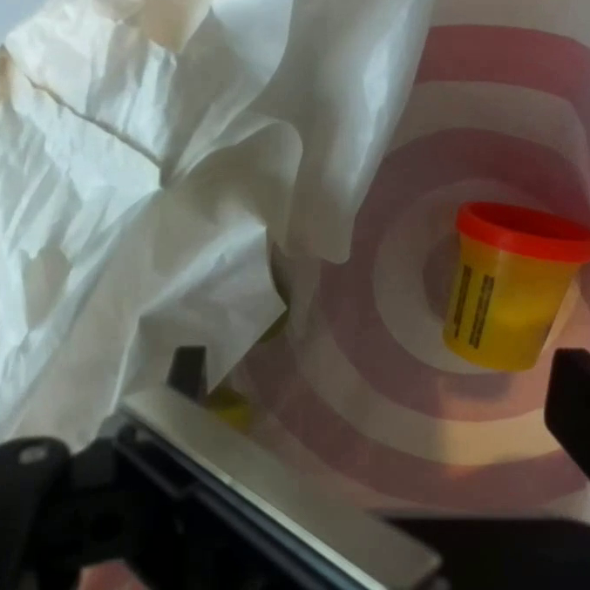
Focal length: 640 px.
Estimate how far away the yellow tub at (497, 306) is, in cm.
24.6
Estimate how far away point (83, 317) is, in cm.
15.1
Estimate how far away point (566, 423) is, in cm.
15.4
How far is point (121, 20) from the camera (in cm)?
13.6
